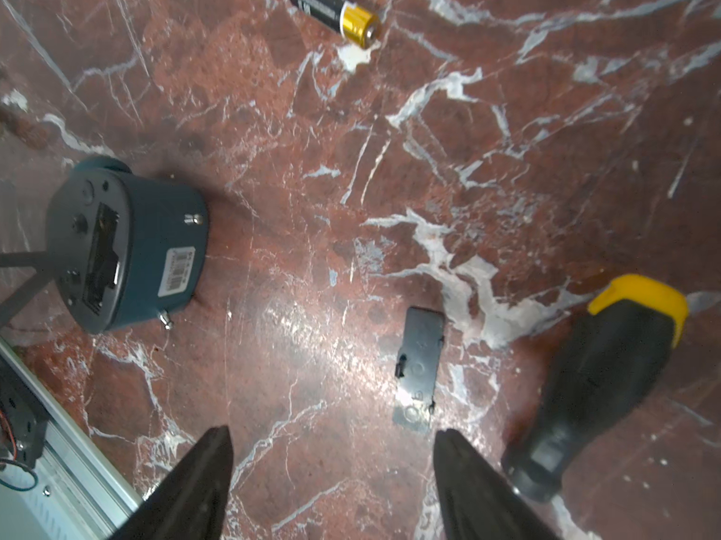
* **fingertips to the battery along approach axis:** 12.5 centimeters
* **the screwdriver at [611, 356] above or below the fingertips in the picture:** above
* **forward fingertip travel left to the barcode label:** 10.8 centimeters
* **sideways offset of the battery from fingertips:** left: 0.8 centimeters
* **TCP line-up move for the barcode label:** left: 9.3 centimeters, then up: 0.2 centimeters
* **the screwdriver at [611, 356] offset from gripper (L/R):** right: 9.3 centimeters
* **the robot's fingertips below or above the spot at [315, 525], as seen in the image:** above
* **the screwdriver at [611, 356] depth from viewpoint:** 10.6 centimeters
